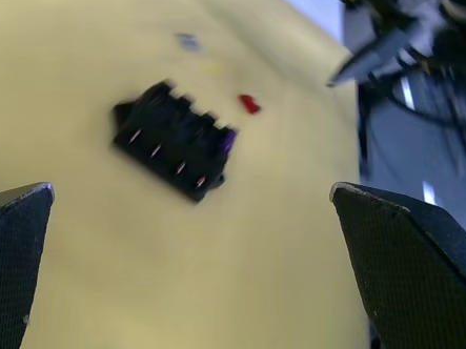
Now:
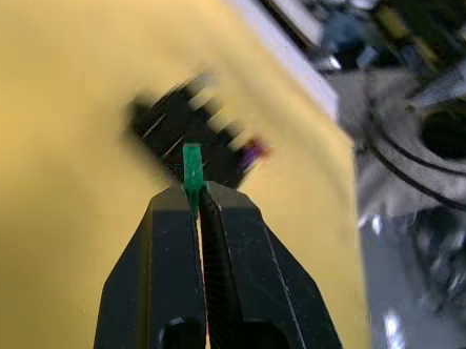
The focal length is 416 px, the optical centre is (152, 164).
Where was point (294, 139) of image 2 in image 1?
[288, 79]
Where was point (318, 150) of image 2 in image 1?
[316, 82]
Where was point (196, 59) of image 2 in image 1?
[176, 27]
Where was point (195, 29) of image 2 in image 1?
out of view
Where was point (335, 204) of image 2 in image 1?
[335, 137]
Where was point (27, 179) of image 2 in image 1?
hidden
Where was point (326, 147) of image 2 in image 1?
[326, 75]
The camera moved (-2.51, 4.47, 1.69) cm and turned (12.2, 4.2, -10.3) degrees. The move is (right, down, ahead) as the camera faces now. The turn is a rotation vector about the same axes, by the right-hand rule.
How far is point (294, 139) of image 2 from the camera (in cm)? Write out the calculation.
Same point in image 1: (288, 79)
Lens distortion: small
Without the rotation = (288, 79) rotated by (-12.2, -4.2, 10.3) degrees = (258, 191)
Disparity in y = 191 − 139 = 52 px
Pixels from centre = 191 − 164 = 27 px
Depth = (focal length × move down − pixels from centre × move ahead) / disparity = (416 × 4.47 − 27 × 1.69) / 52 = (1859.52 − 45.63) / 52 = 1813.89 / 52 = 34.9 cm
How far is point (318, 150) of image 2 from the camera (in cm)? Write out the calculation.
Same point in image 1: (316, 82)
Lens distortion: small
Without the rotation = (316, 82) rotated by (-12.2, -4.2, 10.3) degrees = (284, 199)
Disparity in y = 199 − 150 = 49 px
Pixels from centre = 199 − 164 = 35 px
Depth = (focal length × move down − pixels from centre × move ahead) / disparity = (416 × 4.47 − 35 × 1.69) / 49 = (1859.52 − 59.15) / 49 = 1800.37 / 49 = 36.7 cm
